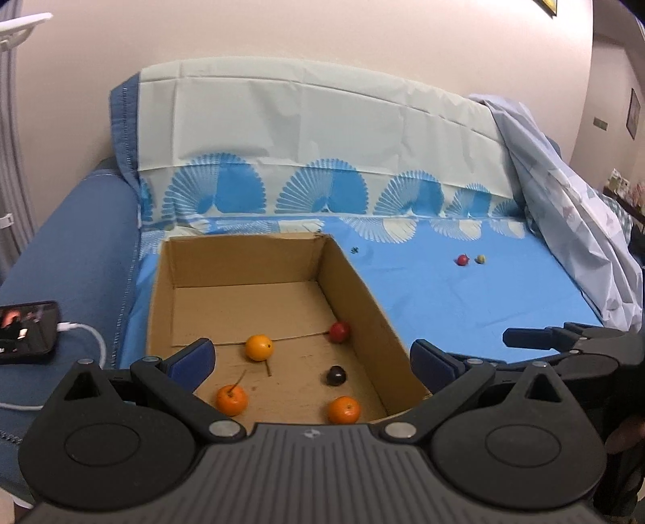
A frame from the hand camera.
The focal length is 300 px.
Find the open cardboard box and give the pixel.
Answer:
(363, 290)
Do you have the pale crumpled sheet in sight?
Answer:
yes
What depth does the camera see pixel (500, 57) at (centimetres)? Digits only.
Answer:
87.6
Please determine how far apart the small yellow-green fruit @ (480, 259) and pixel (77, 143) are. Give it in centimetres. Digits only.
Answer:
126.3
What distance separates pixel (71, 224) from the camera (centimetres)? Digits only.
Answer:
38.7
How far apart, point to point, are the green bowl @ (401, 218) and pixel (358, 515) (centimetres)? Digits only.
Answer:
green bowl not visible
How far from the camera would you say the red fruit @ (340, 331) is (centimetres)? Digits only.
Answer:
45.2
